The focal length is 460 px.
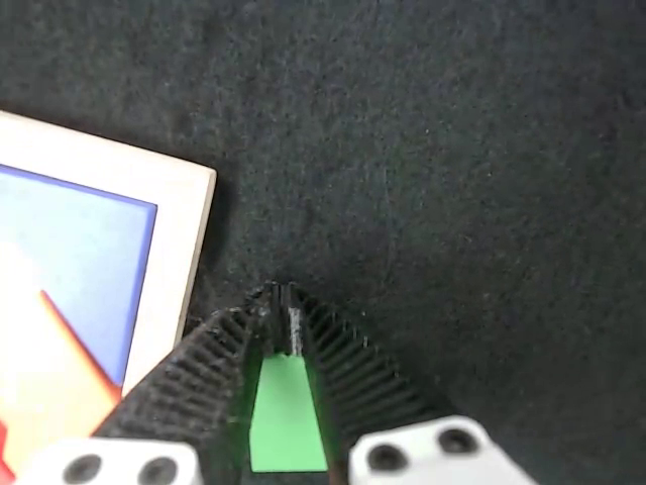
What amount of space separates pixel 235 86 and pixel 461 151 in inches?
2.23

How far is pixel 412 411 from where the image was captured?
0.08 m

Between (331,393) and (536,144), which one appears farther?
(536,144)

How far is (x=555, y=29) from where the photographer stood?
0.11 meters

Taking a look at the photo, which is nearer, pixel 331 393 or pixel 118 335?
pixel 331 393

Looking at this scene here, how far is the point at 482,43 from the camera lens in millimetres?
108

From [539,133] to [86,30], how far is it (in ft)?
0.36

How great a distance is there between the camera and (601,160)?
0.373 ft

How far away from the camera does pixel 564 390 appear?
12.7 cm

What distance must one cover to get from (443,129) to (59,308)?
4.09 inches

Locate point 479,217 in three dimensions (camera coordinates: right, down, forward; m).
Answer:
(0.041, -0.004, 0.116)

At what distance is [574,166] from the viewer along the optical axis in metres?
0.11

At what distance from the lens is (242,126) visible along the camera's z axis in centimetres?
11.0

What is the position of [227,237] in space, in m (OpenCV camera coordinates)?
(-0.023, 0.001, 0.116)

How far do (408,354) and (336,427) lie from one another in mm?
47

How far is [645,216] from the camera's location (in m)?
0.12

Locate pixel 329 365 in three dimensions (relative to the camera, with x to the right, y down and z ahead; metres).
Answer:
(0.003, 0.027, 0.096)

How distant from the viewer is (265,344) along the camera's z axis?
11.3cm

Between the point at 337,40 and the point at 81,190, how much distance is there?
6.9 cm

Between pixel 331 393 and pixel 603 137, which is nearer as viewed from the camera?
pixel 331 393

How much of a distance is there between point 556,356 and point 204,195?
10.2cm
